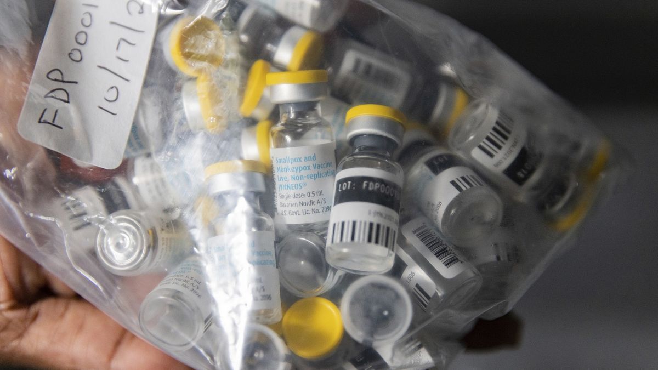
The physical width of the white vial label at (303, 182) comes out to 17 mm.
Looking at the vial with yellow cap at (368, 192) and the yellow flip-off cap at (234, 167), the one that is larger in reality is the vial with yellow cap.
The width of the vial label at (365, 207) is 16 mm.
From where the picture was taken, the vial label at (365, 207) is about 146 mm away.
The distance between the camera and the vial with yellow cap at (368, 192) comes out to 148 mm.
